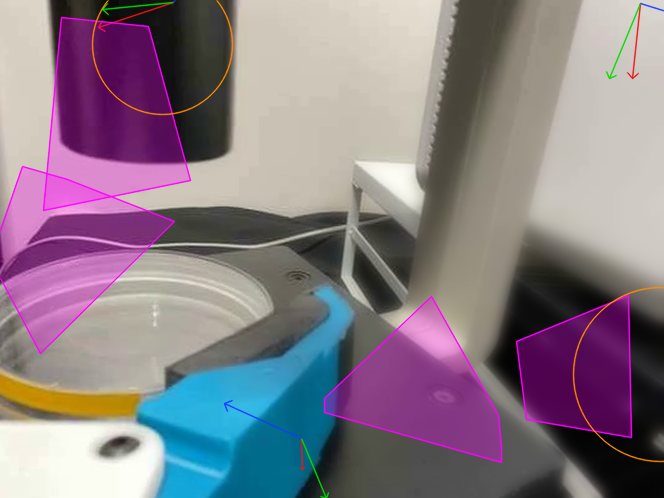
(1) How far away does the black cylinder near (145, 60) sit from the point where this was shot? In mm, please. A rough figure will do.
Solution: 124 mm
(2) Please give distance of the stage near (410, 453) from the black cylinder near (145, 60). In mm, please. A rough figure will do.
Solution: 124 mm
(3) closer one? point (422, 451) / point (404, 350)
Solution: point (422, 451)
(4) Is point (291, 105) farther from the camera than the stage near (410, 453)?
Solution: yes
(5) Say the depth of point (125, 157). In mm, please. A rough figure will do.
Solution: 132 mm
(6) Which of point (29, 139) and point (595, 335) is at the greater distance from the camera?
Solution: point (29, 139)
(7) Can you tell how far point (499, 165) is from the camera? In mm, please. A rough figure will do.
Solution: 214 mm
